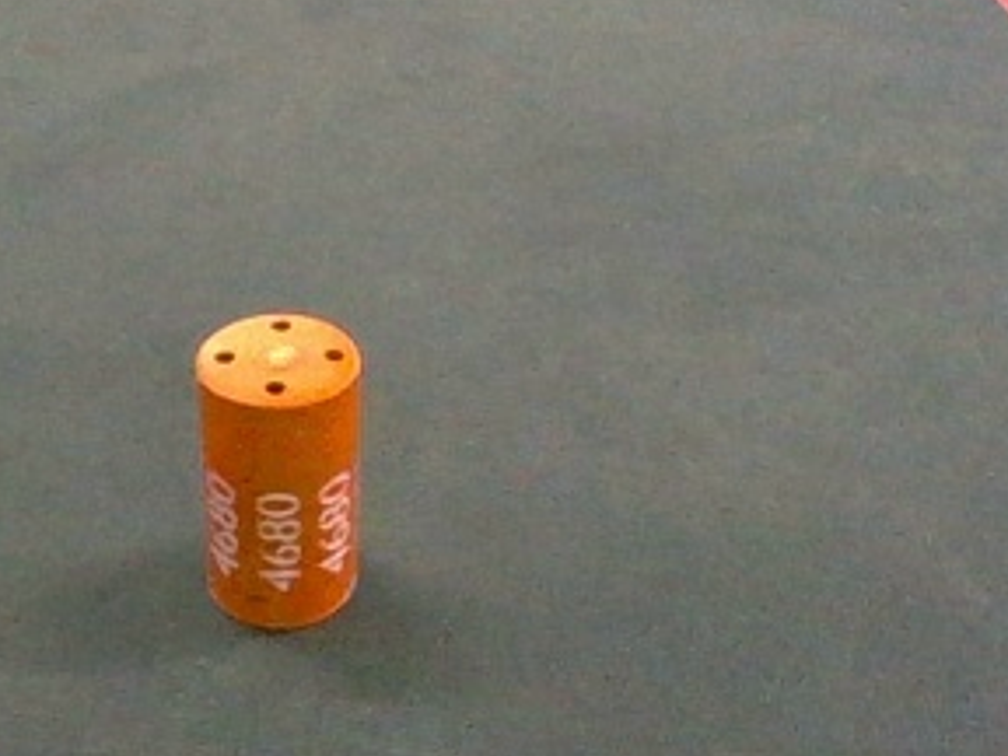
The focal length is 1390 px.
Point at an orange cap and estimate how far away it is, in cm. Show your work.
Location: (285, 474)
Edge pixels: (278, 313), (278, 631)
Apparent span = 631 − 313 = 318 px
Actual span ≈ 9.2 cm
Depth = focal length × actual span ÷ apparent span = 1390 × 9.2 ÷ 318 = 40.2 cm
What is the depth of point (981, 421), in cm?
49.8
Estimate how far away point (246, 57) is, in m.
0.814
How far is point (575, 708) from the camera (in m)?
0.377
